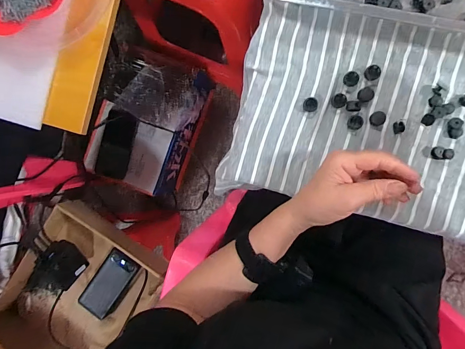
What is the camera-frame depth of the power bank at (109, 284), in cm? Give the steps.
Edge pixels: (129, 257), (90, 313)
Physical size across the line of sight ≈ 14.8 cm
Apparent size = √((129 − 90)² + (313 − 257)²) = 68 px
Focal length ≈ 320 px
Depth = focal length × physical size ÷ apparent size = 320 × 14.8 ÷ 68 = 69.6 cm
